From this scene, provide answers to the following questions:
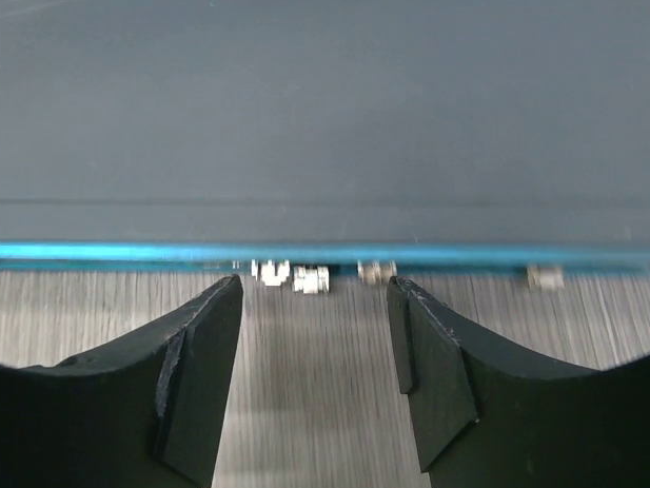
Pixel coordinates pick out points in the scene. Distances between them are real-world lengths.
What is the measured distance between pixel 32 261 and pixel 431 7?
202 mm

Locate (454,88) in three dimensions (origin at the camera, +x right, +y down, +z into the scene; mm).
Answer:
(49, -59, 155)

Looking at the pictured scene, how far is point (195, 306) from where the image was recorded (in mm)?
115

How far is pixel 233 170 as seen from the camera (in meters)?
0.15

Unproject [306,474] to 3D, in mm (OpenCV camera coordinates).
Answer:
(-8, 92, 163)

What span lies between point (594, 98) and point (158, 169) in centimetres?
16.4

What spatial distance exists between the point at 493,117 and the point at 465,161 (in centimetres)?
2.2

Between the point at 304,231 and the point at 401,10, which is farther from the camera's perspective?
the point at 401,10

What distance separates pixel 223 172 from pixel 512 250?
0.341 ft

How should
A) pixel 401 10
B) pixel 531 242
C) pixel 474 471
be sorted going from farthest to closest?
pixel 401 10
pixel 531 242
pixel 474 471

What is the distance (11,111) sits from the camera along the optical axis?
6.10 inches

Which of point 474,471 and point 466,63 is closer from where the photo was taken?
point 474,471

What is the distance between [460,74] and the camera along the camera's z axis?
0.16m

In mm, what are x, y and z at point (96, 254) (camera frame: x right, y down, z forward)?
(-79, 4, 141)

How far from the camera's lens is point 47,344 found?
0.18 m

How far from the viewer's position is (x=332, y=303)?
0.18 m

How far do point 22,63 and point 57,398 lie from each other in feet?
0.55

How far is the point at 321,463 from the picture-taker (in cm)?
16.4

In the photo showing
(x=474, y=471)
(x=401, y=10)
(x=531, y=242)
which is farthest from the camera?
(x=401, y=10)

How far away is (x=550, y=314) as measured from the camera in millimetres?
176

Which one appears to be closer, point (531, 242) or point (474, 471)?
point (474, 471)

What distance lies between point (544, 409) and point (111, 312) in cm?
17.5

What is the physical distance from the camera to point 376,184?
5.74 inches
